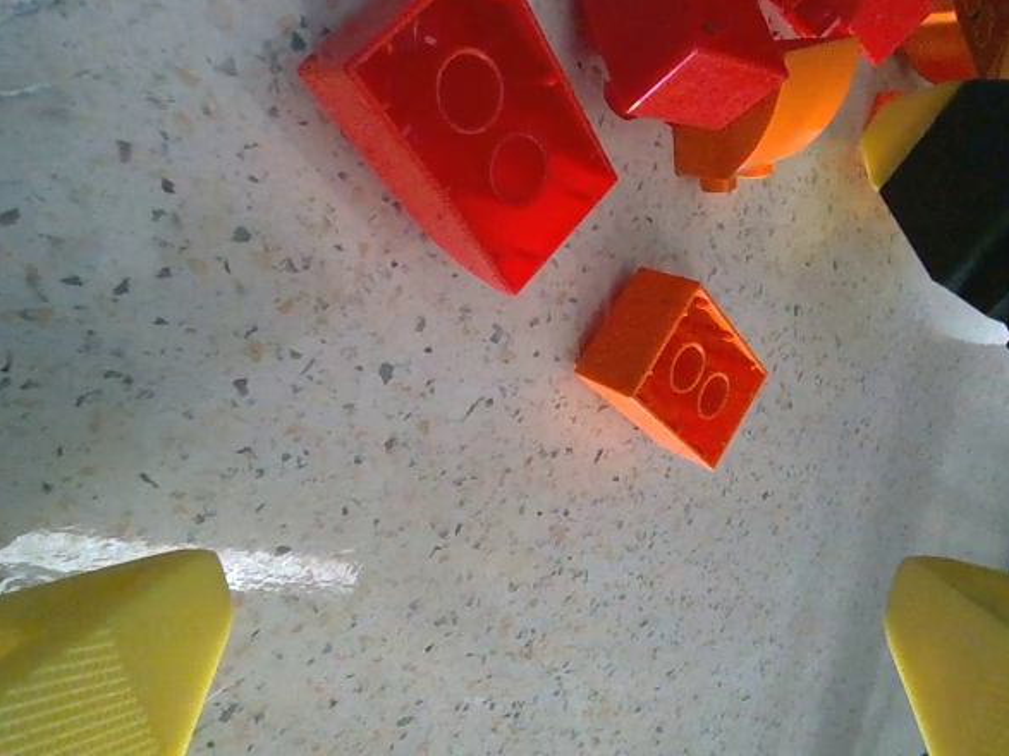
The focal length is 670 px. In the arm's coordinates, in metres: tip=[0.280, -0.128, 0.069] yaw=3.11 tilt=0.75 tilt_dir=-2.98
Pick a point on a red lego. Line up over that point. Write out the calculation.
Red lego: at (440, 81)
Spot straight below the gripper: (361, 440)
Offset right in the picture: about 0.009 m
Offset up in the picture: about 0.067 m
Picture right, in the arm's axes = (cos(yaw), sin(yaw)) = (cos(3.11), sin(3.11)) = (-1.000, 0.032)
Picture up, in the arm's axes = (-sin(yaw), cos(yaw)) = (-0.032, -1.000)
Move = offset right * picture right + offset up * picture up = 0.009 * (-1.000, 0.032) + 0.067 * (-0.032, -1.000) = (-0.011, -0.067) m
Target = tip + move = (0.280, -0.128) + (-0.011, -0.067) = (0.269, -0.195) m
Distance to move = sqrt((-0.011)^2 + (-0.067)^2) = 0.068 m
Lined up before the move (within 0.02 m)? 0.068 >= 0.02, so no
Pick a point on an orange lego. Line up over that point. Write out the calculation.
Orange lego: at (667, 359)
Spot straight below the gripper: (361, 440)
Offset right in the picture: about 0.068 m
Offset up in the picture: about 0.007 m
Picture right, in the arm's axes = (cos(yaw), sin(yaw)) = (cos(3.11), sin(3.11)) = (-1.000, 0.032)
Picture up, in the arm's axes = (-sin(yaw), cos(yaw)) = (-0.032, -1.000)
Move = offset right * picture right + offset up * picture up = 0.068 * (-1.000, 0.032) + 0.007 * (-0.032, -1.000) = (-0.068, -0.005) m
Target = tip + move = (0.280, -0.128) + (-0.068, -0.005) = (0.212, -0.133) m
Distance to move = sqrt((-0.068)^2 + (-0.005)^2) = 0.068 m
Lined up before the move (within 0.02 m)? 0.068 >= 0.02, so no
